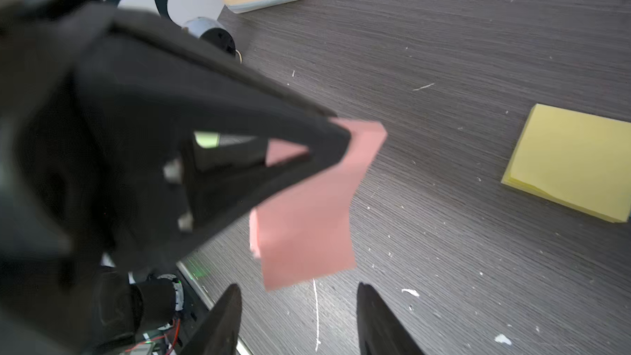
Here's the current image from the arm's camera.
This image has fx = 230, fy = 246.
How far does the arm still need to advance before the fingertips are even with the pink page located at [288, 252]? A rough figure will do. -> 2 centimeters
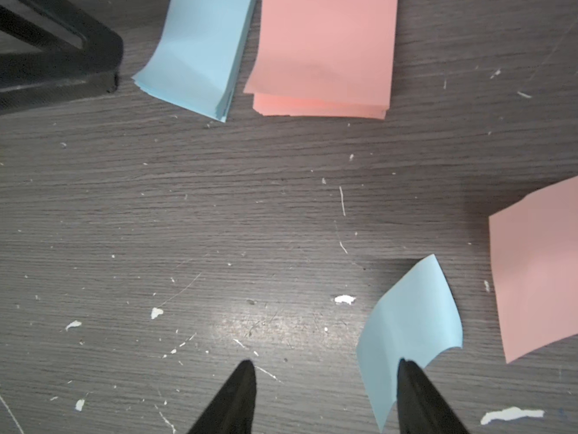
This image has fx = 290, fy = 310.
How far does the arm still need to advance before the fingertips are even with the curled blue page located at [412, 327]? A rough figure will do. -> 6 centimeters
